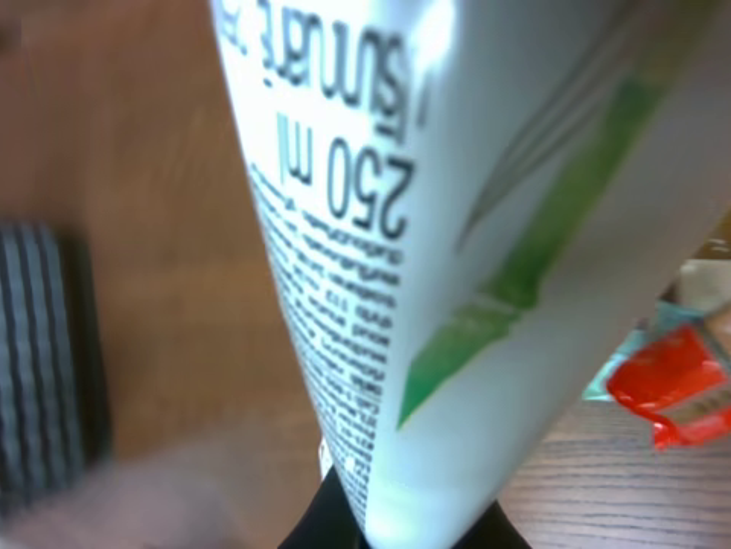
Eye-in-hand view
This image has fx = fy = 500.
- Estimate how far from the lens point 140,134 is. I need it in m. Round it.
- 0.65 metres
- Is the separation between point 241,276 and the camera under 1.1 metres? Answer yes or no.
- Yes
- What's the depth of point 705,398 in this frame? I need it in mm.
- 256 millimetres
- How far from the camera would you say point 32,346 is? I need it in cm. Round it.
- 63 centimetres
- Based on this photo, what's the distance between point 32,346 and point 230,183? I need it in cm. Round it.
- 32 centimetres
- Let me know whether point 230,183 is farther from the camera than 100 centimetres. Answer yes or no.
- No
